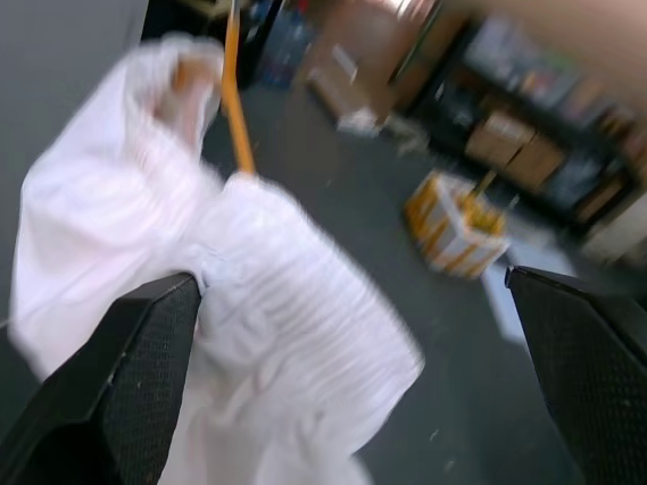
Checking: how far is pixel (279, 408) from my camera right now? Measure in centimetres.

Pixel (279, 408) sits about 10.7 cm away.

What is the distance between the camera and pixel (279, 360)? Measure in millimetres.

I'd say 105 mm.

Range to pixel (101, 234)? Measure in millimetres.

About 124 mm.

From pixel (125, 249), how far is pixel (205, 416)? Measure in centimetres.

Roughly 4.9 cm.

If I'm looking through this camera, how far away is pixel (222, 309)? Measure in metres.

Maybe 0.100 m.

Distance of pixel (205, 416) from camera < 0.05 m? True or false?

false

